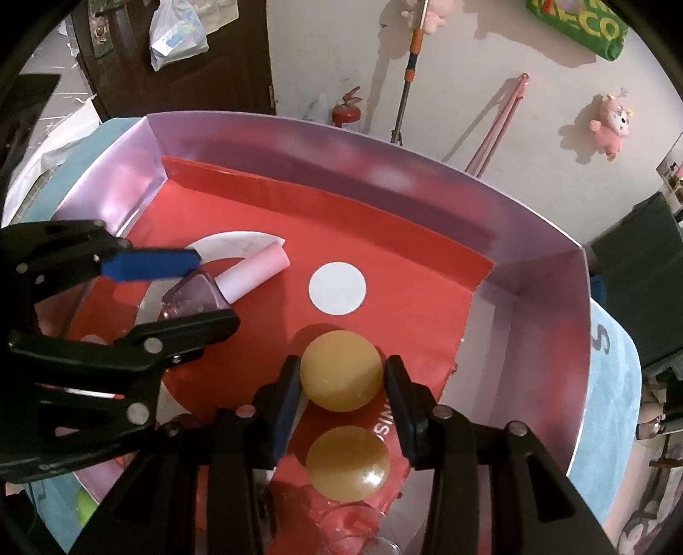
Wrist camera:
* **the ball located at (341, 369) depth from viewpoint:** 11.1 centimeters
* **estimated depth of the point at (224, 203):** 16.7 centimeters
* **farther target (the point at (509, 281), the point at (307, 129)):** the point at (509, 281)
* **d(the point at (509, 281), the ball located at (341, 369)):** 11.8 centimeters
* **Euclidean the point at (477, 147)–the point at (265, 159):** 109.0 centimeters
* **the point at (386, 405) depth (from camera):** 12.4 centimeters
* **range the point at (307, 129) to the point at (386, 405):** 14.7 centimeters
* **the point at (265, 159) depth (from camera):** 13.9 centimeters
